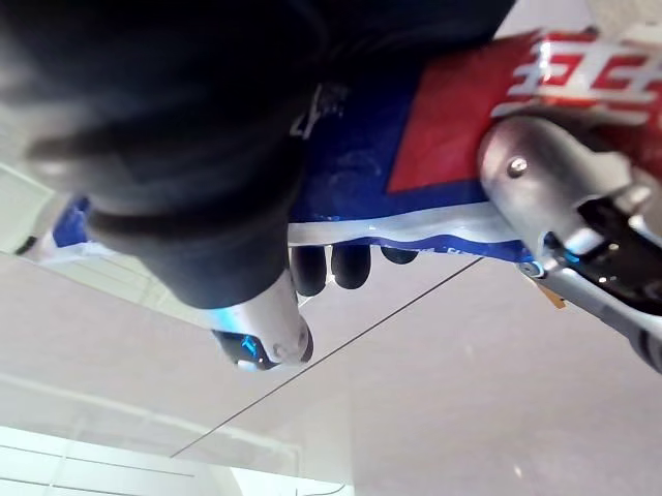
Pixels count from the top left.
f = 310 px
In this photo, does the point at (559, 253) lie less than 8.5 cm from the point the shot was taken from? yes
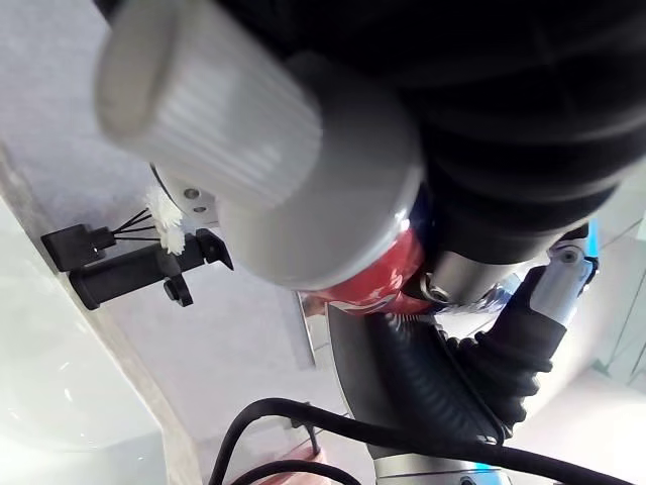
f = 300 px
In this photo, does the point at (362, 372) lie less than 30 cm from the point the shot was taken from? yes
